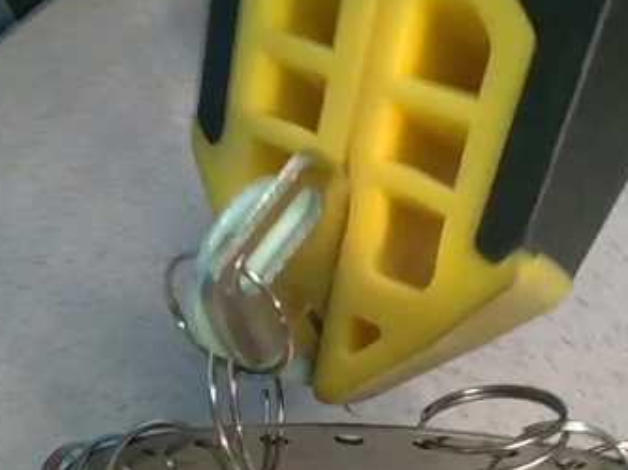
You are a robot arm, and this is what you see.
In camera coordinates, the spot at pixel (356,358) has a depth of 0.10 meters.
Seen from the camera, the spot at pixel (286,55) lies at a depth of 0.09 meters.
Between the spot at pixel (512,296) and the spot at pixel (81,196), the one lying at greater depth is the spot at pixel (81,196).
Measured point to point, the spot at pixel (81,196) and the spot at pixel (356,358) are 0.43 meters apart.
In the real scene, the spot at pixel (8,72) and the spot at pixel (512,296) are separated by 0.66 meters, point to point.
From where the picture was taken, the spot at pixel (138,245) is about 0.44 meters away.
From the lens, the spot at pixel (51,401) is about 0.37 meters away.
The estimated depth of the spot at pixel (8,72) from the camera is 0.67 meters.
